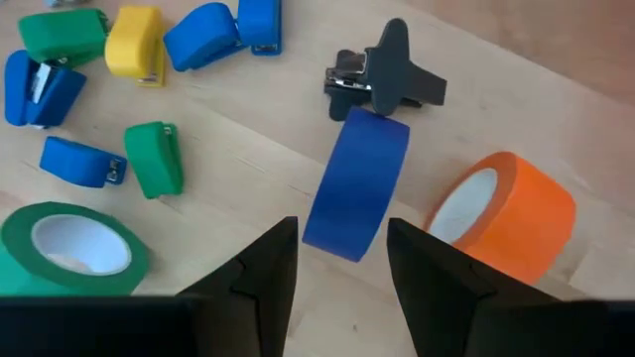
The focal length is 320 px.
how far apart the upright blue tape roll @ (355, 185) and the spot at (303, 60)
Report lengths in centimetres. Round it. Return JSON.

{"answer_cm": 9}

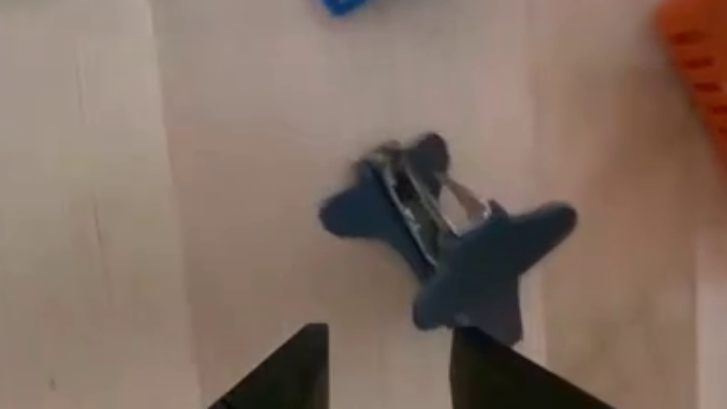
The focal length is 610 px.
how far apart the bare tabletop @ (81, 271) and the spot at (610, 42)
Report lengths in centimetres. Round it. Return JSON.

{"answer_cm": 15}

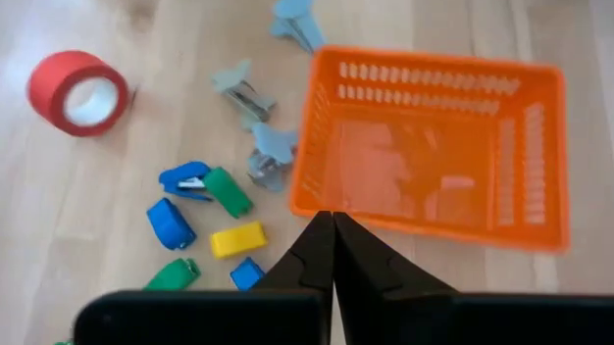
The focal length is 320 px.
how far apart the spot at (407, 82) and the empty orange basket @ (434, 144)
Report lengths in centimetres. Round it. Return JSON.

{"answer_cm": 5}

